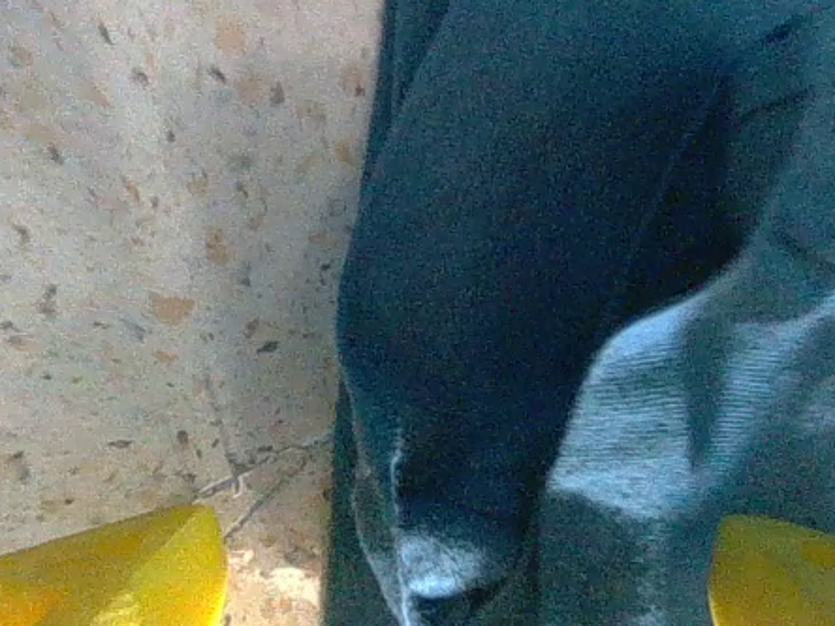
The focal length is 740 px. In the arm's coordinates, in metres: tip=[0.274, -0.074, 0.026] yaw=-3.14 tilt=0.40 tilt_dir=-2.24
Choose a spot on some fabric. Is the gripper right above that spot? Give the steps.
Fabric: pixel (636, 25)
Going straight down, the gripper lands at: (461, 545)
Error right in the image ≈ 0.027 m
Error up in the image ≈ 0.067 m
Image right, in the arm's axes = (cos(yaw), sin(yaw)) = (cos(-3.14), sin(-3.14)) = (-1.000, -0.002)
Image up, in the arm's axes = (-sin(yaw), cos(yaw)) = (0.002, -1.000)
Move = error right * image right + error up * image up = 0.027 * (-1.000, -0.002) + 0.067 * (0.002, -1.000) = (-0.027, -0.067) m
New position = tip + move = (0.274, -0.074) + (-0.027, -0.067) = (0.247, -0.141) m
Distance to move = sqrt((-0.027)^2 + (-0.067)^2) = 0.072 m
Lined up (within 0.02 m)? 0.072 >= 0.02, so no
